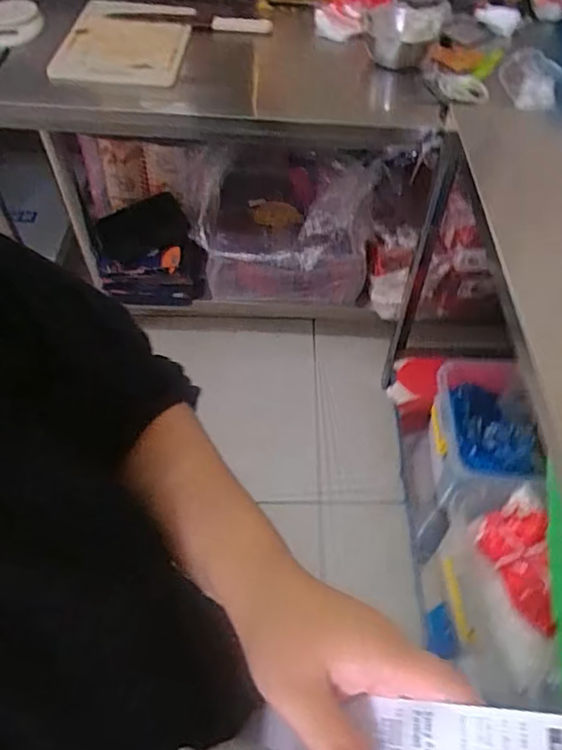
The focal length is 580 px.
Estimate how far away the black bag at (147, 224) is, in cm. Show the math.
Edges: (99, 248), (185, 214)
Real size ≈ 24.2 cm
Size in the image = sqrt((185 - 99)^2 + (248 - 214)^2) = 92 px
Depth = focal length * real size / size in the image = 580 * 24.2 / 92 = 152.6 cm
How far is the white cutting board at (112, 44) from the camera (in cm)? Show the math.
Edges: (64, 38), (187, 47)
Real size ≈ 26.8 cm
Size in the image = sqrt((187 - 64)^2 + (47 - 38)^2) = 123 px
Depth = focal length * real size / size in the image = 580 * 26.8 / 123 = 126.4 cm
